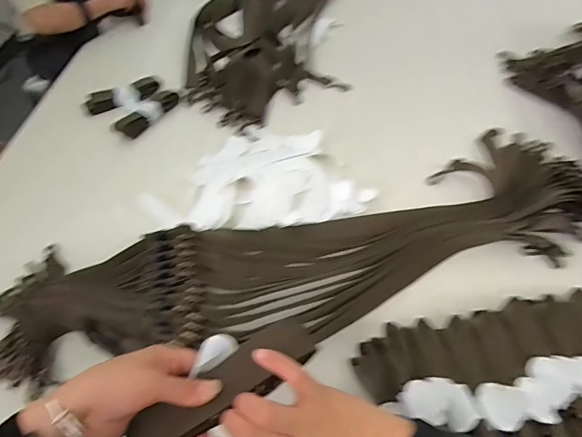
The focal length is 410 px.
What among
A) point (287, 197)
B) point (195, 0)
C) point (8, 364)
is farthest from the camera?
point (195, 0)

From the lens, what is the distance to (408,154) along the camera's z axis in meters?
0.90

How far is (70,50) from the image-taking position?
3.810 feet

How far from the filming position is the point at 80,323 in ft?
1.99

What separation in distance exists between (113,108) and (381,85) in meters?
0.69

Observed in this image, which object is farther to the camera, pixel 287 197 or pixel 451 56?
pixel 451 56

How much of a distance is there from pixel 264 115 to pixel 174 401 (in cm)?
75.1

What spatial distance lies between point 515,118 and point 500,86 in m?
0.12

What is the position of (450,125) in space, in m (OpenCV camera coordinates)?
(0.362, -0.213, 0.960)

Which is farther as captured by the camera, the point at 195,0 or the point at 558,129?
the point at 195,0

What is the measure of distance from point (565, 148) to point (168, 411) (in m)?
0.93

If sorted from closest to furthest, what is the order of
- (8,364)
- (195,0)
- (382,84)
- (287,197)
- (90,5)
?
1. (8,364)
2. (287,197)
3. (382,84)
4. (90,5)
5. (195,0)

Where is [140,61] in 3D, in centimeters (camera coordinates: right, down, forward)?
(-45.4, -47.2, 119.4)

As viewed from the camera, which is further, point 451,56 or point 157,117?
point 451,56

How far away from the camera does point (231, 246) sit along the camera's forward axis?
692 millimetres

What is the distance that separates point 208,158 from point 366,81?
0.49 m

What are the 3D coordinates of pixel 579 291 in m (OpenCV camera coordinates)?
(0.395, 0.100, 0.588)

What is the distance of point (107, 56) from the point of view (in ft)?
3.84

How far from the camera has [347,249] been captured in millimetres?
716

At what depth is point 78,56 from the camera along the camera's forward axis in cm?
116.4

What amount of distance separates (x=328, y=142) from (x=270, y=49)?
1.307 feet

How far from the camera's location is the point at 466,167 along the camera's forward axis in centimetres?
83.4

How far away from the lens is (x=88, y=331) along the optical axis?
0.60 metres
